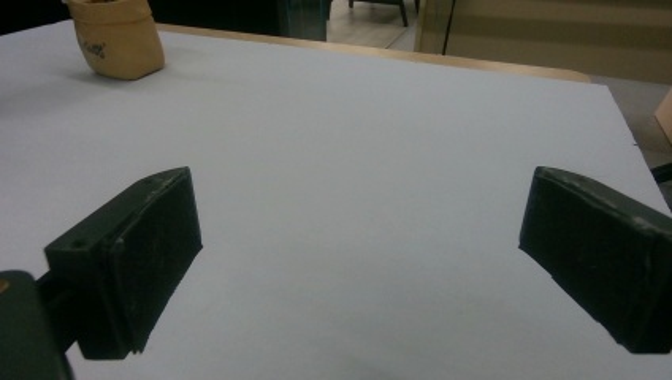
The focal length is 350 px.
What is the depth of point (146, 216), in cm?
6.9
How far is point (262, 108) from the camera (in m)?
0.322
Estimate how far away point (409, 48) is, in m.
2.683
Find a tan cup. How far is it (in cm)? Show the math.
Position in the image: (114, 27)
Endpoints: (79, 46), (154, 24)
Apparent span = √((154 − 79)² + (46 − 24)²) = 78 px
Physical span ≈ 8.0 cm
Distance = focal length × physical span / apparent span = 350 × 8.0 / 78 = 35.9 cm
